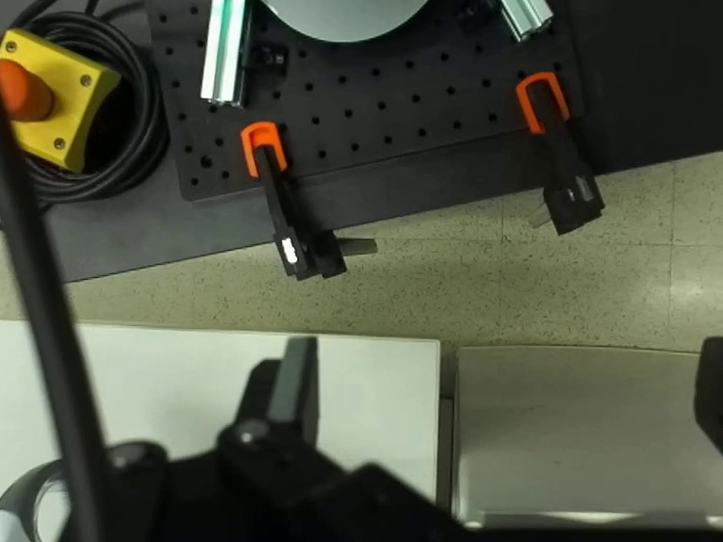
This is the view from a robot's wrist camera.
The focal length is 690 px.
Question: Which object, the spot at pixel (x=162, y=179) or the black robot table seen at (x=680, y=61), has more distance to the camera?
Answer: The spot at pixel (x=162, y=179) is further away.

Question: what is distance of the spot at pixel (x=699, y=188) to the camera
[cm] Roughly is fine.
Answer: Approximately 128 centimeters.

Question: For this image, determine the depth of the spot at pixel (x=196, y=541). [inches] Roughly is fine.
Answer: Estimated at 4 inches.

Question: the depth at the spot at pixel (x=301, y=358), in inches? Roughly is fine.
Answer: Looks like 6 inches.

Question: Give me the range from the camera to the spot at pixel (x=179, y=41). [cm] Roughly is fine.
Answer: 55 centimeters, roughly.

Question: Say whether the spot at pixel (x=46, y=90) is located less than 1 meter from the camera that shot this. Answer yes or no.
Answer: Yes.

